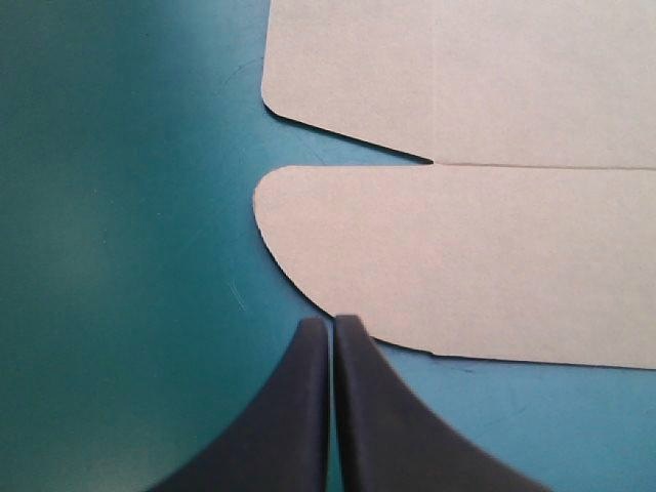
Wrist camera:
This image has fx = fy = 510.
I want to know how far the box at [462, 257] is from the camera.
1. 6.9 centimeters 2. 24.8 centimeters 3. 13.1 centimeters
2
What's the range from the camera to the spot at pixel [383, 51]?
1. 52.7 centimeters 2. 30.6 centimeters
2
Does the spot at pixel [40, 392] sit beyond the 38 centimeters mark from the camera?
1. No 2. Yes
1
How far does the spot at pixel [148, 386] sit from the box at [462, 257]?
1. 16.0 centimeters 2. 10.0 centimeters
1
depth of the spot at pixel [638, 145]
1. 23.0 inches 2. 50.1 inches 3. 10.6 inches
3
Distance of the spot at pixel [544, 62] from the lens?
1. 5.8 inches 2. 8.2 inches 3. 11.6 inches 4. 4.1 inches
3
